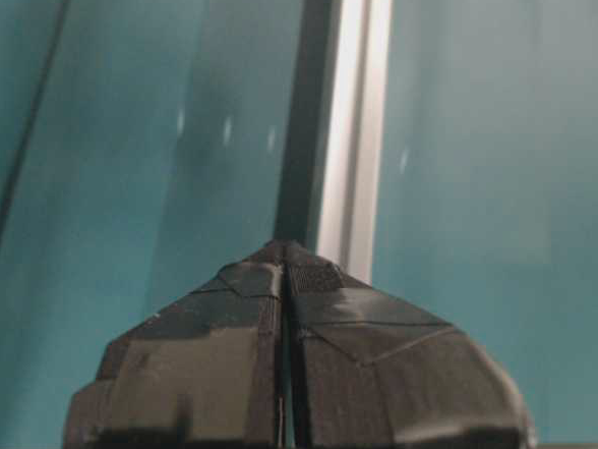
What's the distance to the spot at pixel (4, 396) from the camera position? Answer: 0.352 m
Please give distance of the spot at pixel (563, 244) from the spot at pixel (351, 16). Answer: 0.207 m
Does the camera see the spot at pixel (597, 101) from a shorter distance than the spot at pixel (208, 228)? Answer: nope
